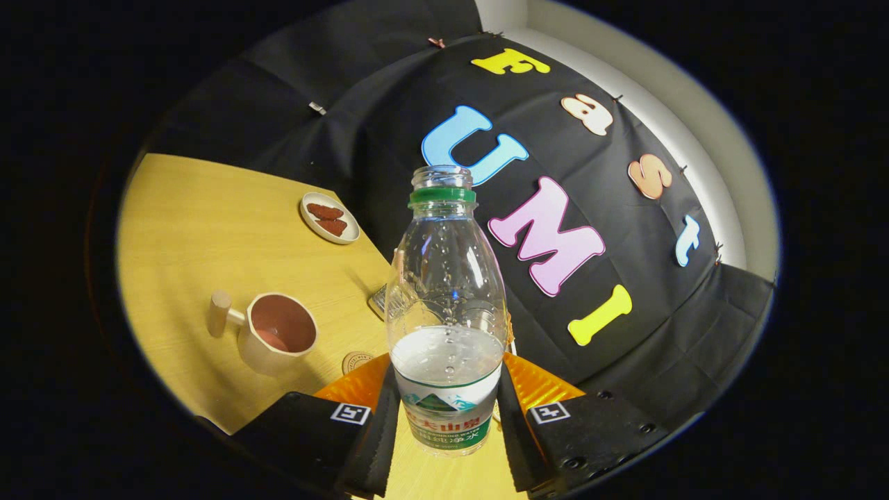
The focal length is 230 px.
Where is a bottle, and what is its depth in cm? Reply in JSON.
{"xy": [446, 296], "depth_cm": 9.2}
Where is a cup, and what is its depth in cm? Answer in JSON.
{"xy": [279, 328], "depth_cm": 19.1}
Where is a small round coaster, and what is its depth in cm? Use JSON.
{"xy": [356, 358], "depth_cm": 30.6}
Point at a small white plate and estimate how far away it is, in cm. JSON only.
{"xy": [319, 198], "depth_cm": 60.2}
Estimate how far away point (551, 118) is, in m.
0.63
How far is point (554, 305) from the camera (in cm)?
68.6
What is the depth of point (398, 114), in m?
0.70
